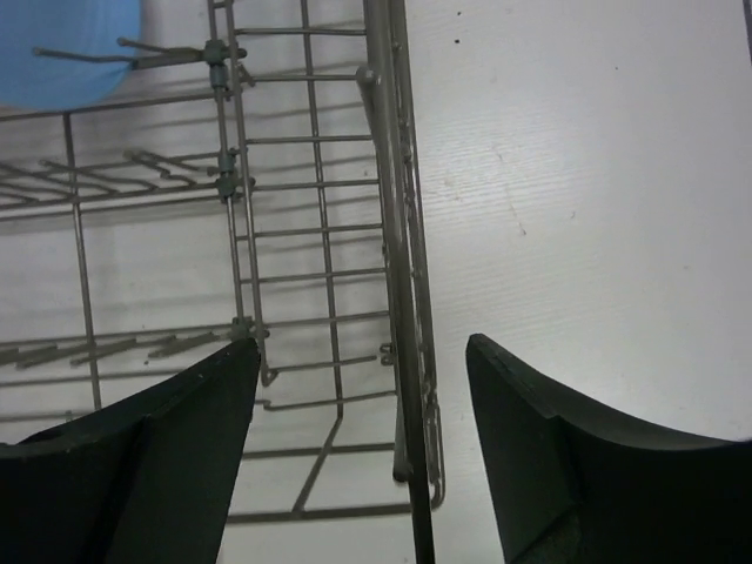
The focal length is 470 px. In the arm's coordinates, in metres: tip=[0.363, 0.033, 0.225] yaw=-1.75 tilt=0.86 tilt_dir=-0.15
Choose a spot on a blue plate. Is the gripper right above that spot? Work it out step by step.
Blue plate: pixel (74, 26)
Going straight down, the gripper lands at: (382, 309)
Offset right in the image ≈ -0.173 m
Offset up in the image ≈ 0.172 m
Image right, in the arm's axes = (cos(yaw), sin(yaw)) = (cos(-1.75), sin(-1.75)) = (-0.178, -0.984)
Image up, in the arm's axes = (-sin(yaw), cos(yaw)) = (0.984, -0.178)
Move = offset right × image right + offset up × image up = -0.173 × (-0.178, -0.984) + 0.172 × (0.984, -0.178) = (0.200, 0.140) m
Goal = tip + move = (0.363, 0.033) + (0.200, 0.140) = (0.563, 0.173) m
Length of the move = √(0.200² + 0.140²) = 0.244 m
Lined up (within 0.02 m)? 0.244 ≥ 0.02, so no
